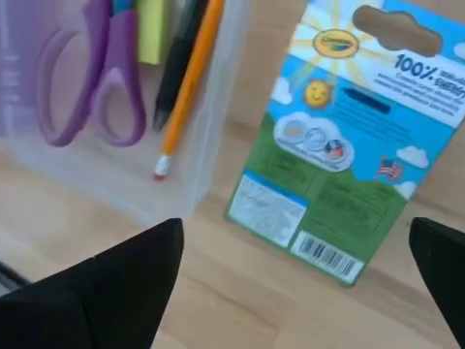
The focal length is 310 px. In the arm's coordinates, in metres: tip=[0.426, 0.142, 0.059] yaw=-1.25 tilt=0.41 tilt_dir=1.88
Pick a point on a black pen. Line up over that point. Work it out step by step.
Black pen: at (179, 54)
Going straight down, the gripper lands at: (319, 195)
Error right in the image ≈ -0.081 m
Error up in the image ≈ 0.058 m
Image right, in the arm's axes = (cos(yaw), sin(yaw)) = (cos(-1.25), sin(-1.25)) = (0.315, -0.949)
Image up, in the arm's axes = (-sin(yaw), cos(yaw)) = (0.949, 0.315)
Move = error right × image right + error up × image up = -0.081 × (0.315, -0.949) + 0.058 × (0.949, 0.315) = (0.030, 0.095) m
Target = tip + move = (0.426, 0.142) + (0.030, 0.095) = (0.456, 0.237) m
Distance to move = √(0.030² + 0.095²) = 0.100 m
Lined up before moving (within 0.02 m)? 0.100 ≥ 0.02, so no
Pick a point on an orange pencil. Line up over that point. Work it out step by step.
Orange pencil: at (209, 27)
Going straight down, the gripper lands at: (319, 195)
Error right in the image ≈ -0.065 m
Error up in the image ≈ 0.071 m
Image right, in the arm's axes = (cos(yaw), sin(yaw)) = (cos(-1.25), sin(-1.25)) = (0.315, -0.949)
Image up, in the arm's axes = (-sin(yaw), cos(yaw)) = (0.949, 0.315)
Move = error right × image right + error up × image up = -0.065 × (0.315, -0.949) + 0.071 × (0.949, 0.315) = (0.047, 0.084) m
Target = tip + move = (0.426, 0.142) + (0.047, 0.084) = (0.473, 0.226) m
Distance to move = √(0.047² + 0.084²) = 0.096 m
Lined up before moving (within 0.02 m)? 0.096 ≥ 0.02, so no
